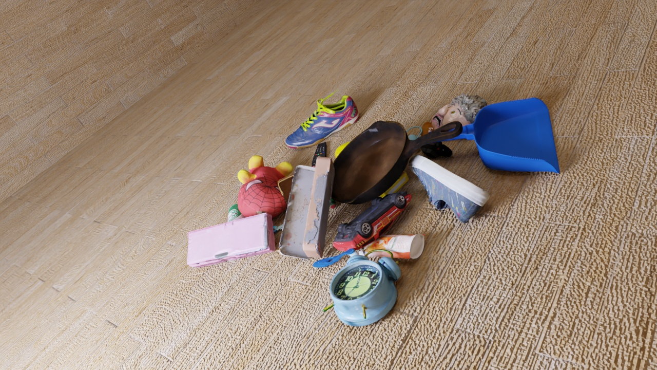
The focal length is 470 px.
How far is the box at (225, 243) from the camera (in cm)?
111.5
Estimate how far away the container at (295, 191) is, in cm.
113.1
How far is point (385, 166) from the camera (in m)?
1.004
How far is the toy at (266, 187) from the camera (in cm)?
121.6
